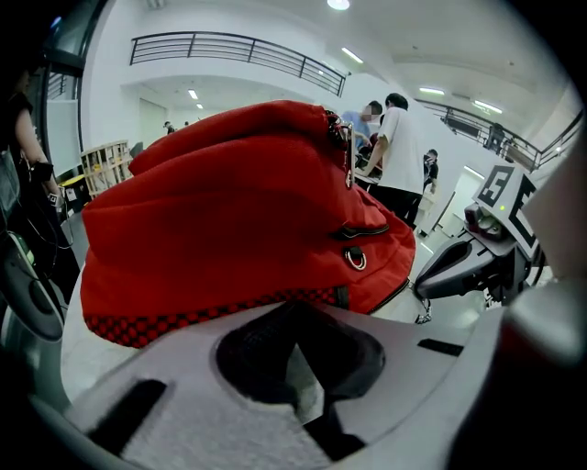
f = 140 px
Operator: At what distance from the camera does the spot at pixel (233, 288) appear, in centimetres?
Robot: roughly 8.2 cm
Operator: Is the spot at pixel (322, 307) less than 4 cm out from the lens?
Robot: nope
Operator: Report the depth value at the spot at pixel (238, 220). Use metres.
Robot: roughly 0.074 m
